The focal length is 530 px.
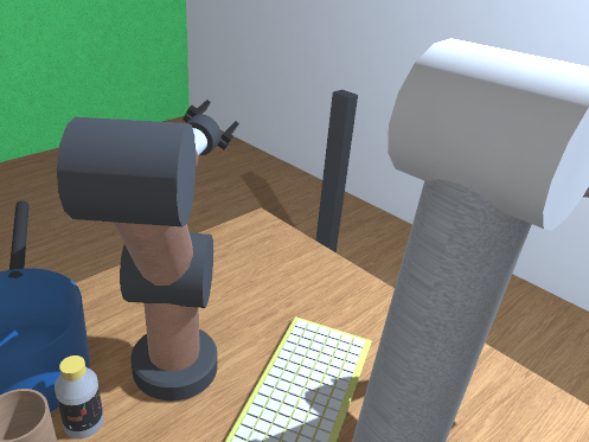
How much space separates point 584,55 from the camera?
220.8 cm

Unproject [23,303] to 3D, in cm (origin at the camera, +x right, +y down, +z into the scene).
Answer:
(-43.1, 13.2, 80.8)

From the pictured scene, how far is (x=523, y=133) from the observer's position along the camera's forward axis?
0.216m

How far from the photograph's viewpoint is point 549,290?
8.647ft

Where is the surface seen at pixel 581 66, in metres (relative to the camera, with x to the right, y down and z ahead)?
(0.114, -0.062, 0.227)

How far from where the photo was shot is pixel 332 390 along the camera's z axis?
769 mm

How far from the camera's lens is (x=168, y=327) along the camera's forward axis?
2.297 feet

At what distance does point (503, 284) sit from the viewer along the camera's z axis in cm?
27.0

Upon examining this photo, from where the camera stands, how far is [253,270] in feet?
3.338

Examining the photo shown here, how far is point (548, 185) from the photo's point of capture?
0.214 meters

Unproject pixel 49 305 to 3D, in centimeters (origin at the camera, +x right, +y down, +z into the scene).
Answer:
(-39.1, 13.4, 81.4)

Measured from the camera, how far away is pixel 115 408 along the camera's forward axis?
28.37 inches
